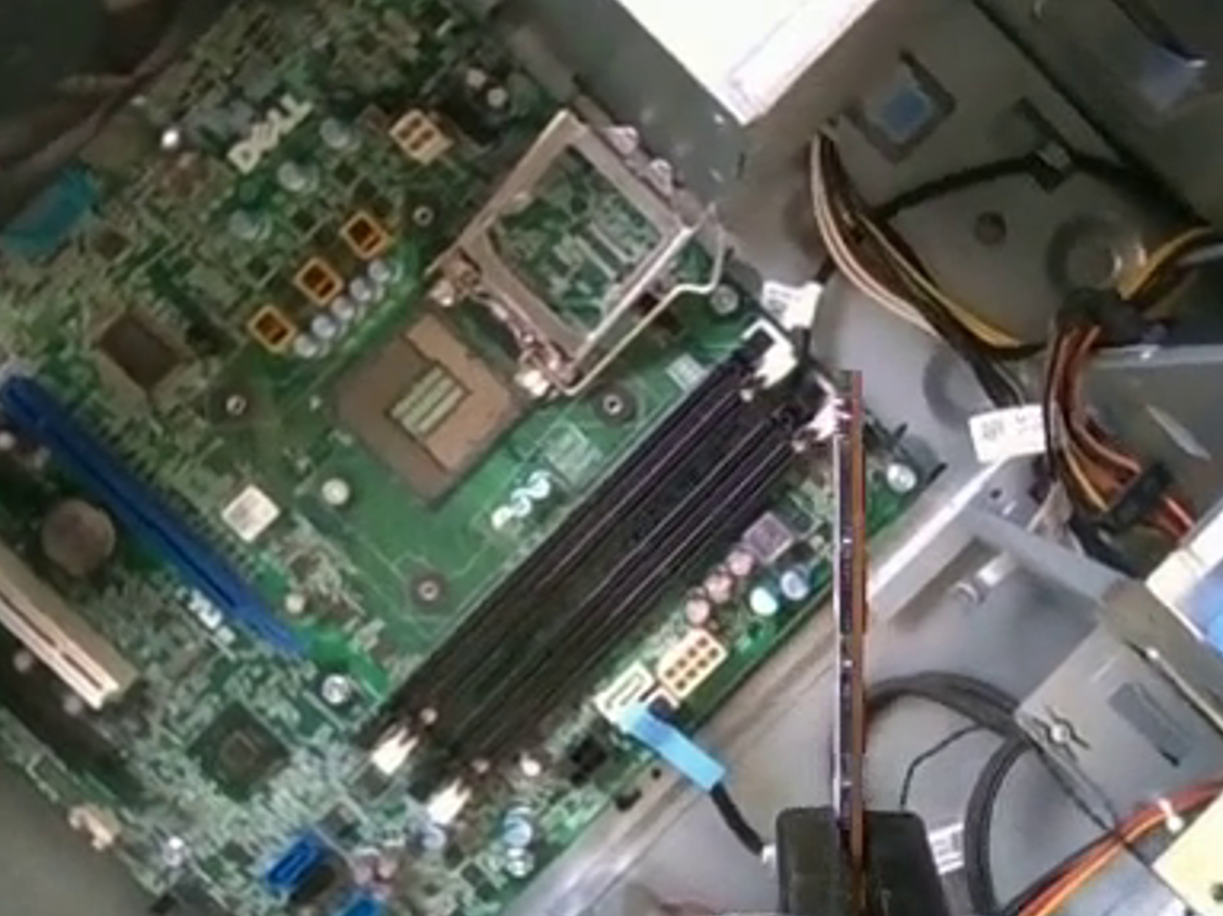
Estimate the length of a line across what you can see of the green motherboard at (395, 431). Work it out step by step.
Actual size ≈ 24.7 cm
Endpoints: (36, 780), (655, 180)
Size in the image = √((655 − 36)² + (780 − 180)²) = 862 px
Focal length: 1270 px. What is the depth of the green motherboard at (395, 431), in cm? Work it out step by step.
Depth = focal length × actual size ÷ size in the image = 1270 × 24.7 ÷ 862 = 36.4 cm
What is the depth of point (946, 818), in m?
0.39
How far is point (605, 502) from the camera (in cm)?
35.7
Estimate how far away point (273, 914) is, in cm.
36.6
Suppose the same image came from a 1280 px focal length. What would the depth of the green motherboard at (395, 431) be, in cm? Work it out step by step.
Depth = focal length × actual size ÷ size in the image = 1280 × 24.7 ÷ 862 = 36.7 cm
